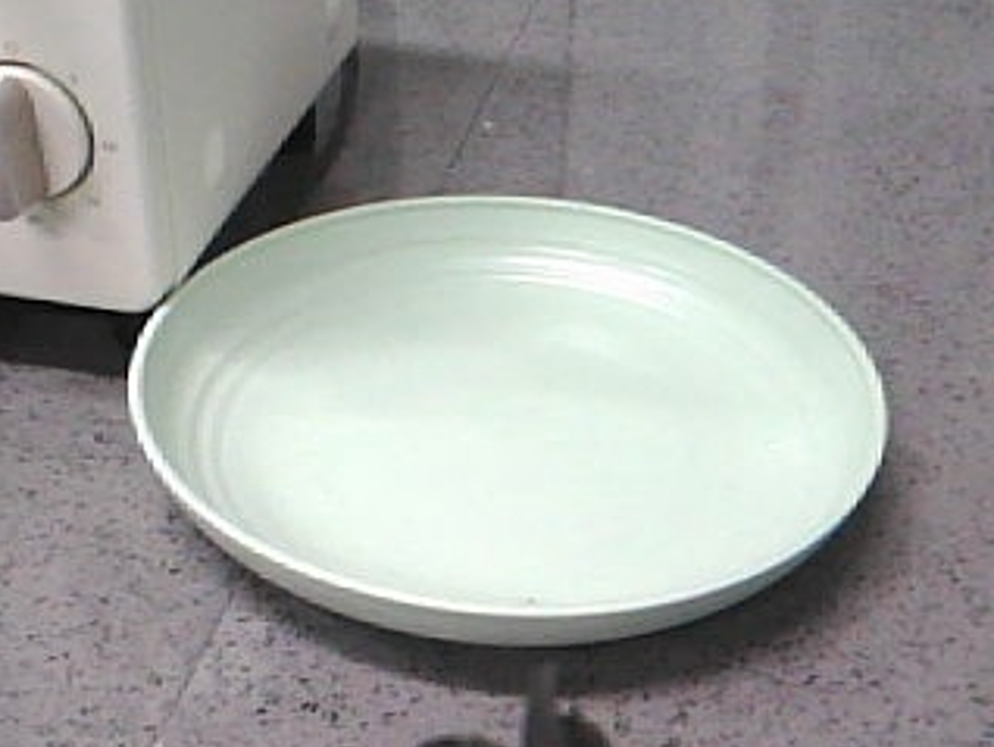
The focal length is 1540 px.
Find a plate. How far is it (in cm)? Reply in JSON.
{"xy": [504, 420], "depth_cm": 42.6}
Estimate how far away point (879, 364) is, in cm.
46.5
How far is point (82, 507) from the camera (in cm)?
39.4
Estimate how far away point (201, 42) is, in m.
0.417
